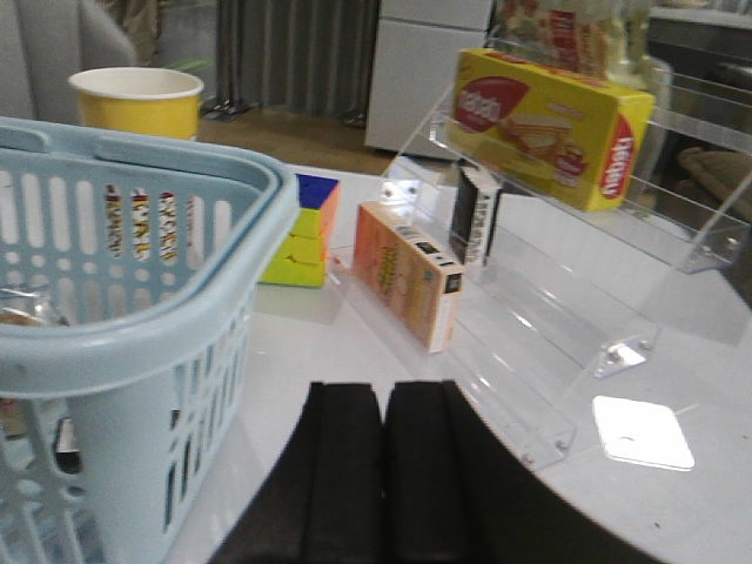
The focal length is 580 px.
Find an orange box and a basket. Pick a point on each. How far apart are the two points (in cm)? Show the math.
Orange box: at (562, 129), depth ≈ 45.6 cm
Basket: at (149, 235), depth ≈ 40.0 cm
Difference in the image plane ≈ 31.4 cm
Depth difference = 45.6 − 40.0 = 5.6 cm
Distance = √(difference in the image plane² + depth difference²) = √(31.4² + 5.6²) = 31.9 cm
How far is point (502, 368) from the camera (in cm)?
51.0
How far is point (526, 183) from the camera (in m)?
0.501
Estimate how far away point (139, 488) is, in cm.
25.6
